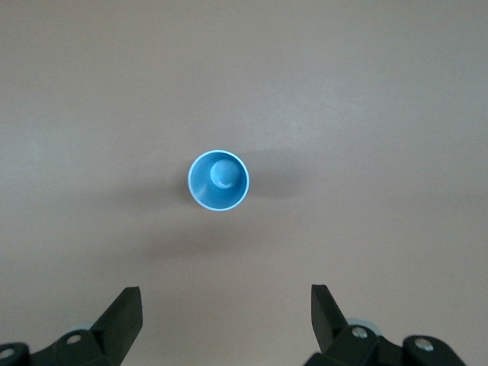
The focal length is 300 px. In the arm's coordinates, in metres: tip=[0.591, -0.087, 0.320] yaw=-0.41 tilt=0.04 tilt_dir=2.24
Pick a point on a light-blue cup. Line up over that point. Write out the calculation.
Light-blue cup: pixel (217, 174)
Going straight down, the gripper lands at: (244, 200)
Error right in the image ~ -0.043 m
Error up in the image ~ 0.044 m
Image right, in the arm's axes = (cos(yaw), sin(yaw)) = (cos(-0.41), sin(-0.41)) = (0.917, -0.399)
Image up, in the arm's axes = (-sin(yaw), cos(yaw)) = (0.399, 0.917)
Move = error right * image right + error up * image up = -0.043 * (0.917, -0.399) + 0.044 * (0.399, 0.917) = (-0.022, 0.058) m
Target = tip + move = (0.591, -0.087) + (-0.022, 0.058) = (0.569, -0.029) m
Distance to move = sqrt((-0.022)**2 + 0.058**2) = 0.062 m
Lined up before the move (within 0.02 m)? 0.062 >= 0.02, so no
